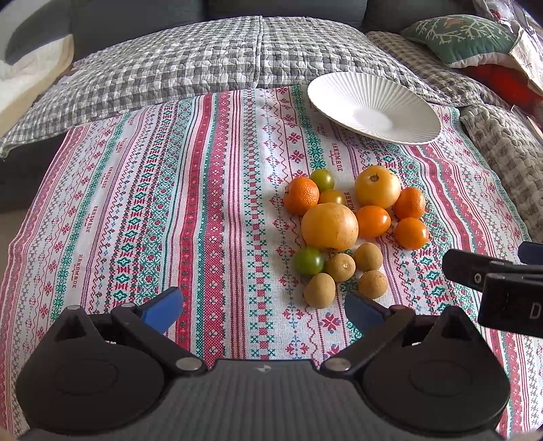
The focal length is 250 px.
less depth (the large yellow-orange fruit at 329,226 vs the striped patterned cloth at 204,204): The large yellow-orange fruit.
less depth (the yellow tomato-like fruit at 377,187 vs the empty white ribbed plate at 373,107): The yellow tomato-like fruit.
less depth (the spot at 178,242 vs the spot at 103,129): The spot at 178,242.
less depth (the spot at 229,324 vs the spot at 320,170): The spot at 229,324.
